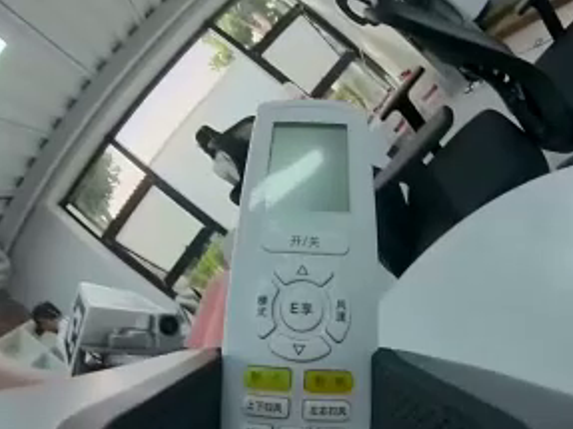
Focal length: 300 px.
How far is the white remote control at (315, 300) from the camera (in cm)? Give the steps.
Physical size ≈ 4.7 cm
Endpoints: (230, 291), (376, 308)
Size in pixels = sqrt((376 - 230)^2 + (308 - 291)^2) = 147 px
Distance = focal length * physical size / size in pixels = 300 * 4.7 / 147 = 9.6 cm
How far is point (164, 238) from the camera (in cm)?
312.2
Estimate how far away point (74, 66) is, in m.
2.243
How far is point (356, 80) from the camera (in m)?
3.431
